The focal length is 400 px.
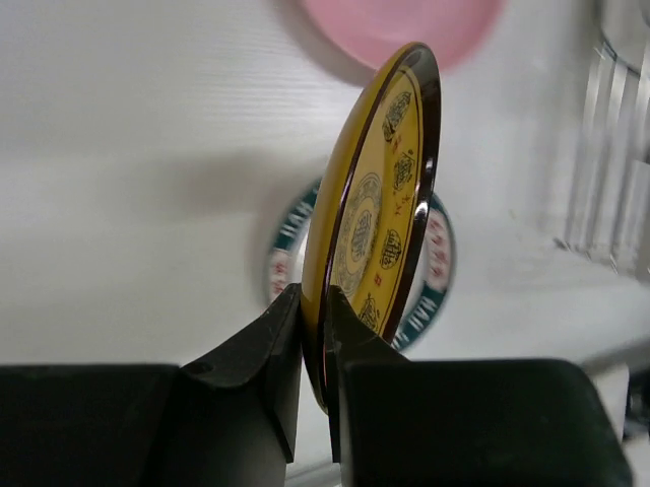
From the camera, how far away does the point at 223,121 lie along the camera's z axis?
285 millimetres

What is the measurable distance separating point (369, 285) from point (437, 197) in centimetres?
17.6

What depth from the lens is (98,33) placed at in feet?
0.810

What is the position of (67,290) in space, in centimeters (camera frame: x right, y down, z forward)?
(-17.8, 2.8, 26.9)

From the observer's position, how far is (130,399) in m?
0.032

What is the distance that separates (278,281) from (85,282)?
0.135m

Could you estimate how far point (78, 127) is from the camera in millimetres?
253

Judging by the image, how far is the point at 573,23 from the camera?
0.386m

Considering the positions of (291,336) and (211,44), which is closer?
(291,336)

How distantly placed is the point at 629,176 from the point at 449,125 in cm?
26.8

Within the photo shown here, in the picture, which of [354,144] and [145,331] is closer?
[354,144]

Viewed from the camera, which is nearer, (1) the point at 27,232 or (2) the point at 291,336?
(2) the point at 291,336

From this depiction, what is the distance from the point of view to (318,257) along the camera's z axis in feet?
0.358

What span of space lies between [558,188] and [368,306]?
33.2 cm

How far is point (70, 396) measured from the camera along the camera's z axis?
32 millimetres

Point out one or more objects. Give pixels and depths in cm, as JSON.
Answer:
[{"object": "lettered-rim plate", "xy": [438, 259], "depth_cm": 36.7}, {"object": "small yellow plate", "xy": [372, 223], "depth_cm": 19.7}]

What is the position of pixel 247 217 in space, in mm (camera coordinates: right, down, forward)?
(-62, -24, 305)

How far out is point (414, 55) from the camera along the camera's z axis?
0.154m
